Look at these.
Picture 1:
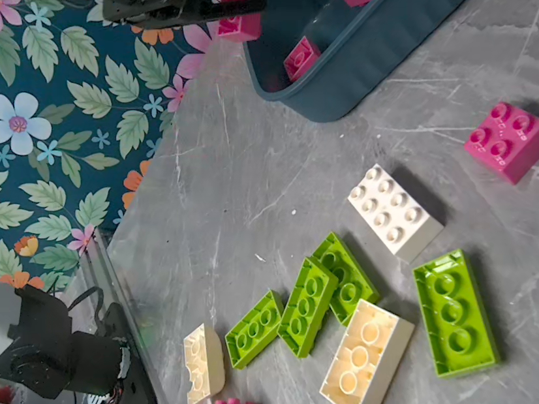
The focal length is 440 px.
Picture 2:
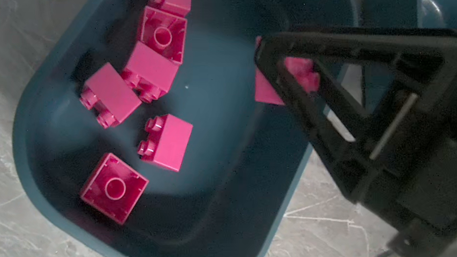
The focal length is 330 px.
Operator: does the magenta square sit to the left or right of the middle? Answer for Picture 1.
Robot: right
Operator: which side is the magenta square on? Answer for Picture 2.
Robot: left
